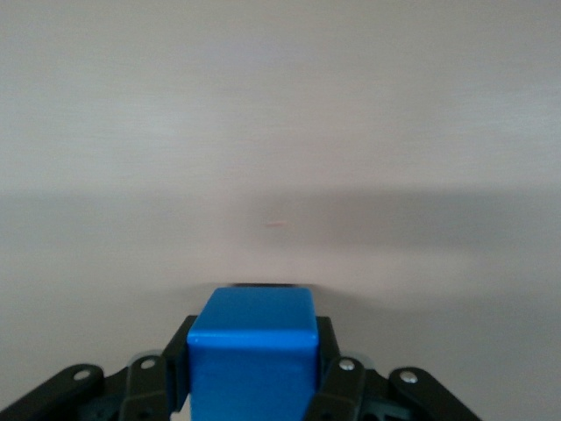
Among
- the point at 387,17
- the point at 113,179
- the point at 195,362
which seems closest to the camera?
the point at 195,362

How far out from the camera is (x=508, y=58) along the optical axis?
0.169m

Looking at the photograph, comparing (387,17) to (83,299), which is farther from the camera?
(83,299)

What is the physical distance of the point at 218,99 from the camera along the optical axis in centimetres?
18.2

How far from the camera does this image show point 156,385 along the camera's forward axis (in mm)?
104

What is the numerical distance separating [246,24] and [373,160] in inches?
3.83

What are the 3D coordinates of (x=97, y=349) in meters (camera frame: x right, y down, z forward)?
(-0.114, 0.085, 0.207)

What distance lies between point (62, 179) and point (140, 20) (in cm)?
9.9

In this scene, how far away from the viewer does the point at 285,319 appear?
14.4cm

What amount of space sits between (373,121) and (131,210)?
14.3 cm

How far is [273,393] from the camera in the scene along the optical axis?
133mm

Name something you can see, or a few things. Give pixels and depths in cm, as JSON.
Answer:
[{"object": "blue block", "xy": [252, 351], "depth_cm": 13.1}]

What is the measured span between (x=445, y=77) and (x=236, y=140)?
4.47 inches

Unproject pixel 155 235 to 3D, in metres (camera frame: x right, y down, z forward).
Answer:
(-0.073, 0.014, 0.195)

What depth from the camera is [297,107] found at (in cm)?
18.0

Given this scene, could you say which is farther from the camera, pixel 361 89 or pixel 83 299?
pixel 83 299

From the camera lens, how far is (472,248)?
0.600ft

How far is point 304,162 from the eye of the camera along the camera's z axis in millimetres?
183
